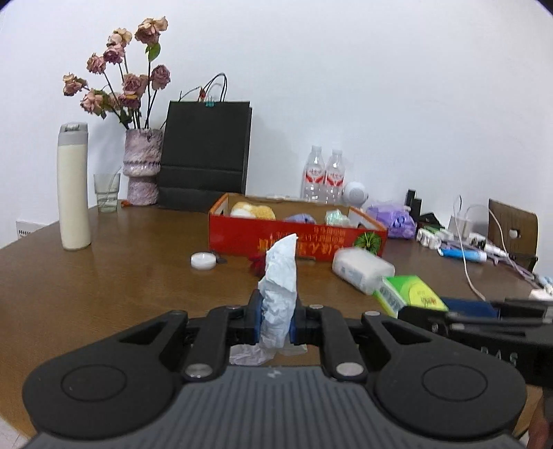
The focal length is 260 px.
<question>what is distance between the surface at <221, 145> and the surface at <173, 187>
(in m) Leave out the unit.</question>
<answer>0.185</answer>
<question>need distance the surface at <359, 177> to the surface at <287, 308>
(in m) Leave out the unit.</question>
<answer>0.784</answer>
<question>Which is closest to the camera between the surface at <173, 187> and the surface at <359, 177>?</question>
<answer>surface at <173, 187></answer>
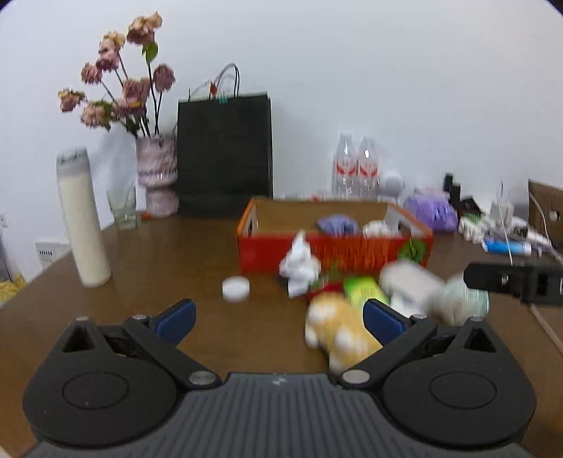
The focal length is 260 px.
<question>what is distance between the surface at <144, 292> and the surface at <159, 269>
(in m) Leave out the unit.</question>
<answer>0.074</answer>
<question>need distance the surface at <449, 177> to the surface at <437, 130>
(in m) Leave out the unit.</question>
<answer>0.157</answer>
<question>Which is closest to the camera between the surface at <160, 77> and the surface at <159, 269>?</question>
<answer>surface at <159, 269></answer>
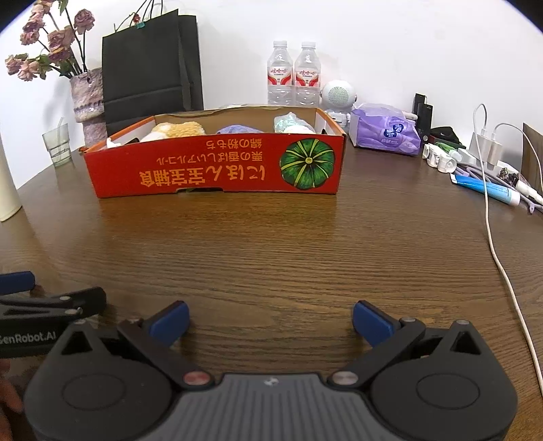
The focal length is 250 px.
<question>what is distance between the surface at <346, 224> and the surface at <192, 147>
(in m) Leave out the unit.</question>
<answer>0.179</answer>
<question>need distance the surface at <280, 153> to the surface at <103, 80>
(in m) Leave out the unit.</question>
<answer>0.593</answer>
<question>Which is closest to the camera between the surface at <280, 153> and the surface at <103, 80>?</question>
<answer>surface at <280, 153></answer>
